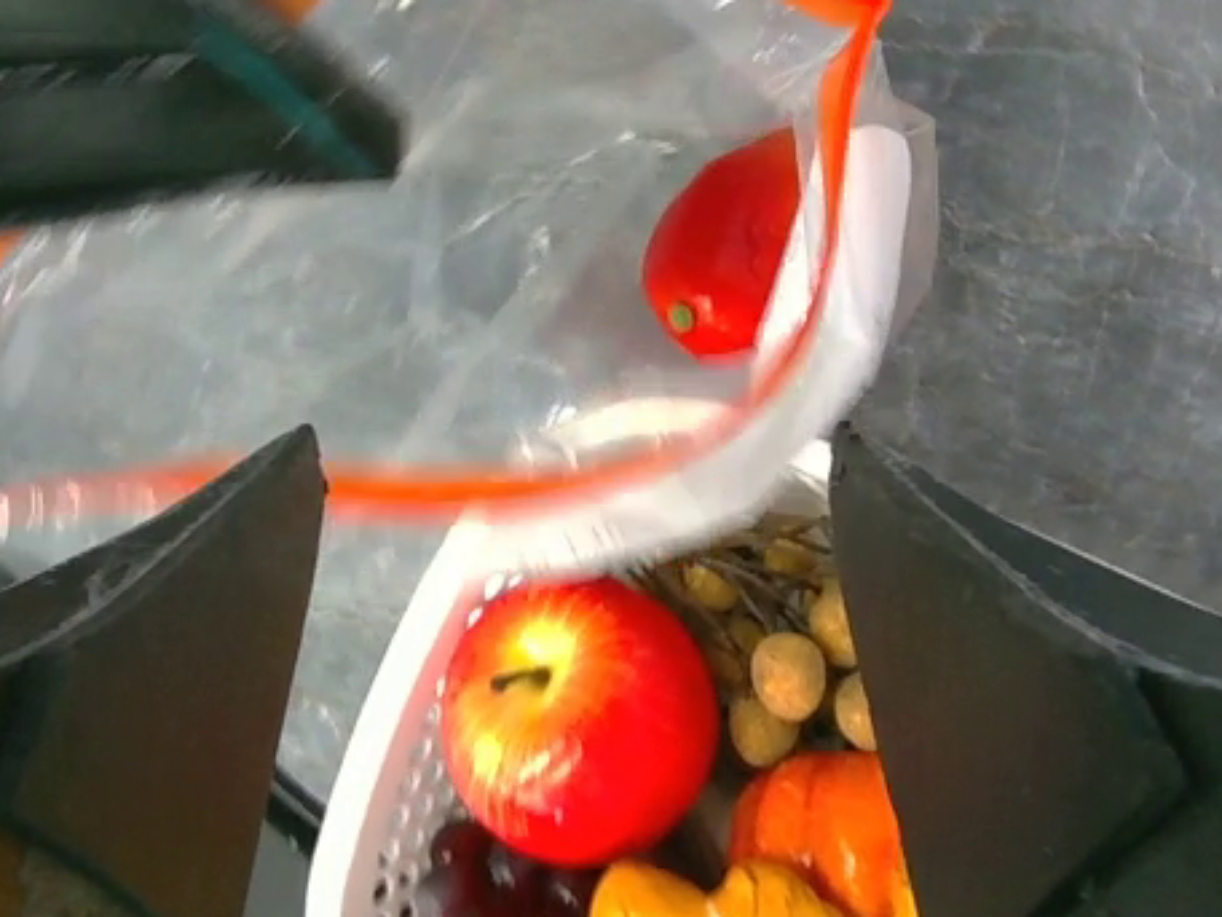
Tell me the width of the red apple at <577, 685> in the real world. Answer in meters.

0.077 m

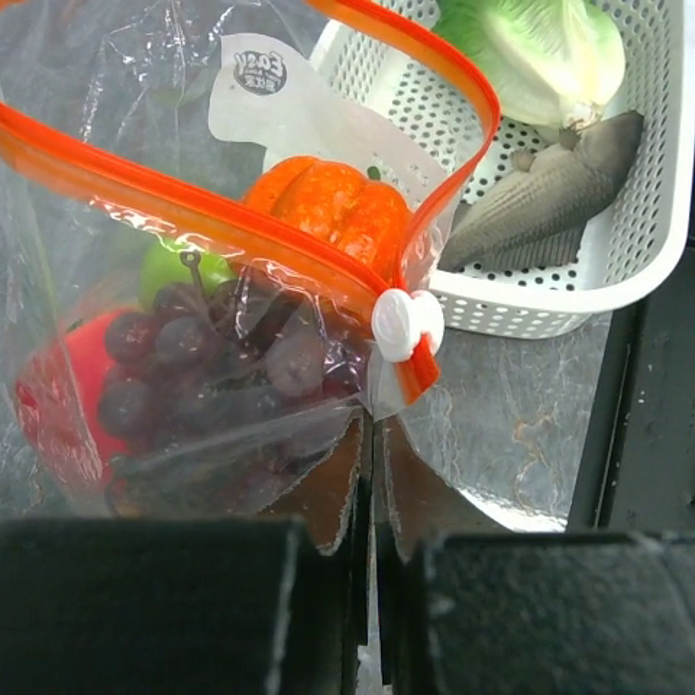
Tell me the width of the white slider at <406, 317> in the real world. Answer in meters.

0.016 m

